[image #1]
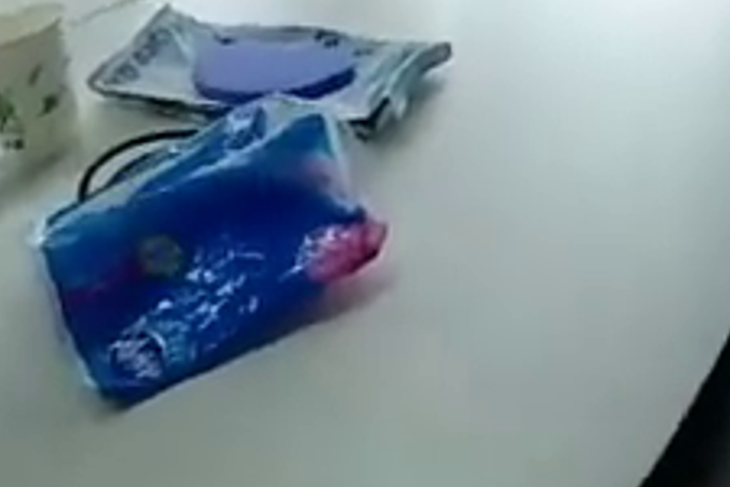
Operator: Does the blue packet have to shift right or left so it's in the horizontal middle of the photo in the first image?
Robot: Right.
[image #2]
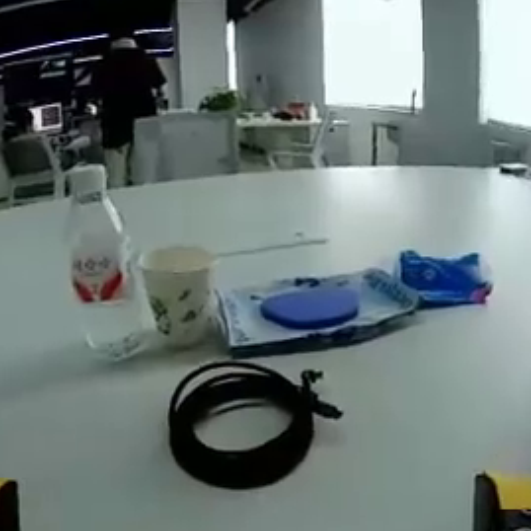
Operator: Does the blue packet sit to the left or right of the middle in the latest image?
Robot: Right.
